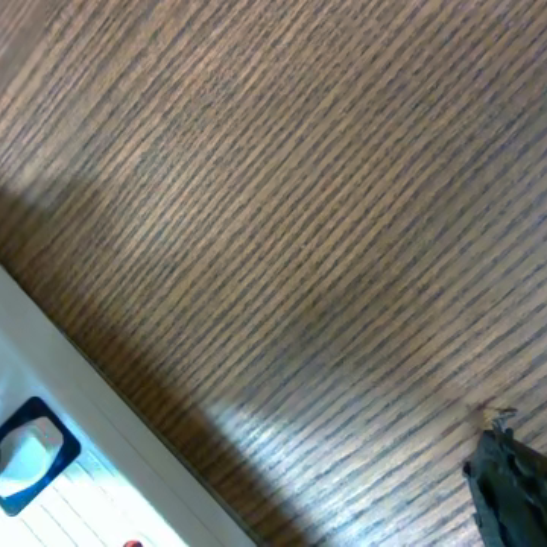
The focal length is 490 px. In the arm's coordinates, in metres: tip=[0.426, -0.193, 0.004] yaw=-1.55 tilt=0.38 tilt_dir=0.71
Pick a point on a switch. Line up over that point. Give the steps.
Switch: pixel (32, 442)
Spot straight below the gripper: (253, 417)
Offset right in the picture ≈ -0.042 m
Offset up in the picture ≈ -0.001 m
Picture right, in the arm's axes = (cos(yaw), sin(yaw)) = (cos(-1.55), sin(-1.55)) = (0.021, -1.000)
Picture up, in the arm's axes = (-sin(yaw), cos(yaw)) = (1.000, 0.021)
Move = offset right * picture right + offset up * picture up = -0.042 * (0.021, -1.000) + (-0.001) * (1.000, 0.021) = (-0.002, 0.042) m
New position = tip + move = (0.426, -0.193) + (-0.002, 0.042) = (0.424, -0.151) m
Length of the move = sqrt((-0.002)^2 + 0.042^2) = 0.042 m
Lined up to begin with (within 0.02 m)? 0.042 >= 0.02, so no
